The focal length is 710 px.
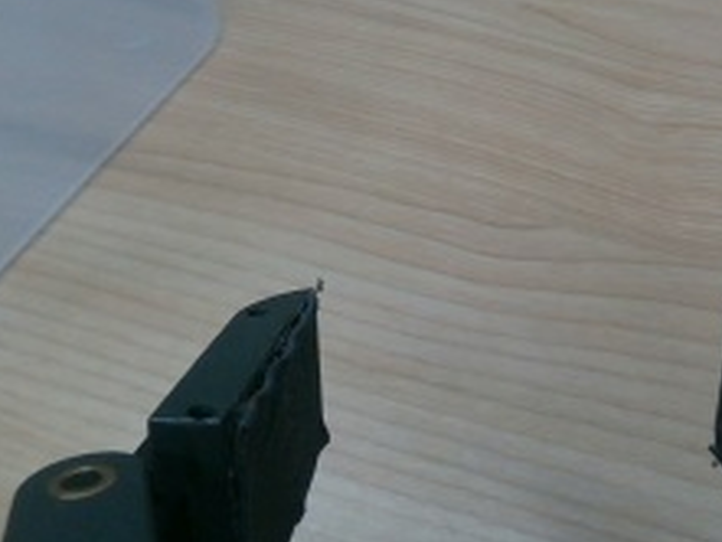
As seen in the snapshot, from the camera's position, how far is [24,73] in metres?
0.24

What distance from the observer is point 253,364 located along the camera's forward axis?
0.259ft

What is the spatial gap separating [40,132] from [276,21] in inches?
3.17

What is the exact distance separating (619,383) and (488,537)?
0.141 ft

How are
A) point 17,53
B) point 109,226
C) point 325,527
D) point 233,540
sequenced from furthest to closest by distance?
point 17,53 → point 109,226 → point 325,527 → point 233,540

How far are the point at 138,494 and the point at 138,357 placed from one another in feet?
0.34

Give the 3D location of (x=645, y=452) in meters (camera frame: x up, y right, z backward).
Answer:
(-0.036, 0.056, -0.134)

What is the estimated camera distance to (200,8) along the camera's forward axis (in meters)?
0.25

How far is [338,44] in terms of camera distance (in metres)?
0.23

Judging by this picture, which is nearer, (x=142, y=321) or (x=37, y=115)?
(x=142, y=321)

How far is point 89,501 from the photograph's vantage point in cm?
6.6

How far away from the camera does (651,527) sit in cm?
12.5

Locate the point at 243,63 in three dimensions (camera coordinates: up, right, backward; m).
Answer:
(0.065, -0.036, -0.230)

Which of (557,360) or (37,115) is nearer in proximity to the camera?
(557,360)

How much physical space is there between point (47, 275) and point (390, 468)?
99mm

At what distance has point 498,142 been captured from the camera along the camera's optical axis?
195 mm

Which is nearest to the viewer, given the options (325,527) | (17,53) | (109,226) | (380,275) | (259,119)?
(325,527)

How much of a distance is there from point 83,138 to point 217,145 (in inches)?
1.54

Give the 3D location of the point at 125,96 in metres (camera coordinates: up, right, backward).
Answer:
(0.052, -0.069, -0.225)

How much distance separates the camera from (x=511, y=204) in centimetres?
18.0

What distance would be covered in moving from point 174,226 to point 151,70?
0.07 m

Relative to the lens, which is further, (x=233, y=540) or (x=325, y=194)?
(x=325, y=194)

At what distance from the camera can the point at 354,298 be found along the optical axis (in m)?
0.17
